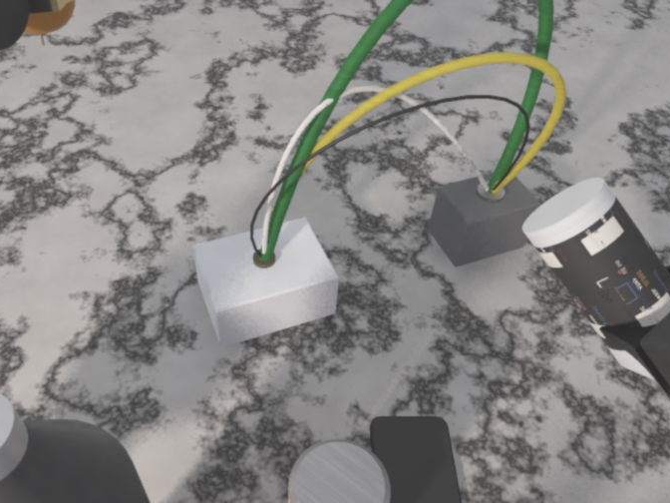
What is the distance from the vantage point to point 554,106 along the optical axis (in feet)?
1.84

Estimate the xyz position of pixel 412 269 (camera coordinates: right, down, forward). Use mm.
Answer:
(86, 21, 683)

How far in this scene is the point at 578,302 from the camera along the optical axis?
489 mm

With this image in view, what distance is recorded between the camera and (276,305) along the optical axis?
583 mm

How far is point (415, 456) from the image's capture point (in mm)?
527

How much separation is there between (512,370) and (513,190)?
0.654 ft

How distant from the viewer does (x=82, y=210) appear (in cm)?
71.5

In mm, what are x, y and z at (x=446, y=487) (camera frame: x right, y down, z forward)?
(92, 196, 510)

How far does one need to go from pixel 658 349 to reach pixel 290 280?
316mm

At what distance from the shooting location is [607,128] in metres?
0.89

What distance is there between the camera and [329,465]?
0.40m

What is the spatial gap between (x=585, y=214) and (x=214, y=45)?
2.388 feet

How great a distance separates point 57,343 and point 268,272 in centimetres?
21.9

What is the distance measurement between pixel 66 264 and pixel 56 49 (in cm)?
47.2

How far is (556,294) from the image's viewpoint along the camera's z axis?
0.67m

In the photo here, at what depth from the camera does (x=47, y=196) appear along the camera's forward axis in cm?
72.7

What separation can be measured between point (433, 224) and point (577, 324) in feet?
0.62

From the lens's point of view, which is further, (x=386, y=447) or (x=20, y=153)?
(x=20, y=153)

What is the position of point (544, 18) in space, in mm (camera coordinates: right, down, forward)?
(192, -213, 566)
